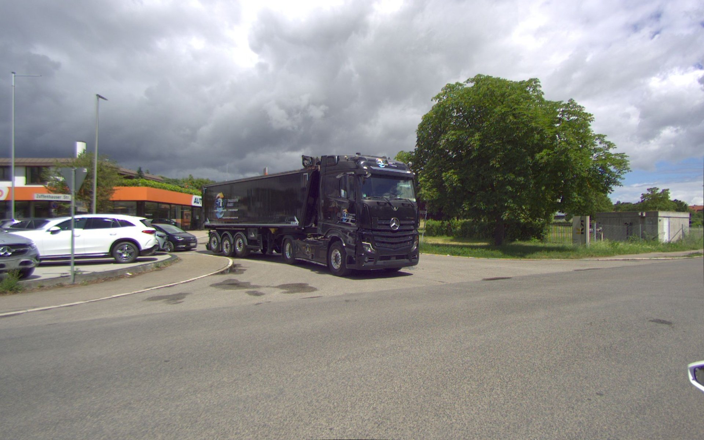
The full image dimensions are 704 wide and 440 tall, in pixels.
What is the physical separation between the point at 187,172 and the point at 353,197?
165 ft

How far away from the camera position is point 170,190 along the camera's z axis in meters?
38.2

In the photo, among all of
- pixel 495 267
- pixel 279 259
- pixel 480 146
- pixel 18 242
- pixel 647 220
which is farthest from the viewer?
pixel 647 220

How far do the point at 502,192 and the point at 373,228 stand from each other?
11026 mm

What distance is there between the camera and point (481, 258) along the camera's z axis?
52.5 feet

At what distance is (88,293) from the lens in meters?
7.84

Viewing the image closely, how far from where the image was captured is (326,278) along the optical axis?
10122 mm

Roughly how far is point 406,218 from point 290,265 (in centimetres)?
449

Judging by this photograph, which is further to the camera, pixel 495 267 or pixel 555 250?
pixel 555 250

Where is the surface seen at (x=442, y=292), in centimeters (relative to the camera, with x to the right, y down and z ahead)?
(201, 155, 831)

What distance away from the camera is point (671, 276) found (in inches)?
416

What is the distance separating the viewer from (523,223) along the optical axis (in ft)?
117

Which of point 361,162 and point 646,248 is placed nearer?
point 361,162

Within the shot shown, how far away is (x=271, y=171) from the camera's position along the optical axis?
14.7m

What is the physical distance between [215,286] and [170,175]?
4596cm

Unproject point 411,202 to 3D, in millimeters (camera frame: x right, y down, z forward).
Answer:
(1818, -608, 11529)

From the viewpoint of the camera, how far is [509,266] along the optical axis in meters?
13.5

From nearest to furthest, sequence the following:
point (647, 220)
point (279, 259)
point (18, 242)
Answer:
point (18, 242)
point (279, 259)
point (647, 220)

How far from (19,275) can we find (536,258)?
1817 cm

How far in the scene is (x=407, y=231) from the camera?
1128 centimetres

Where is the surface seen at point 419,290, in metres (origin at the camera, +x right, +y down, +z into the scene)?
(1.54, 1.55, 8.56)

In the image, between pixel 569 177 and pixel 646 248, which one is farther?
pixel 646 248

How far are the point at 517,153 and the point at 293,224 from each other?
12.1m
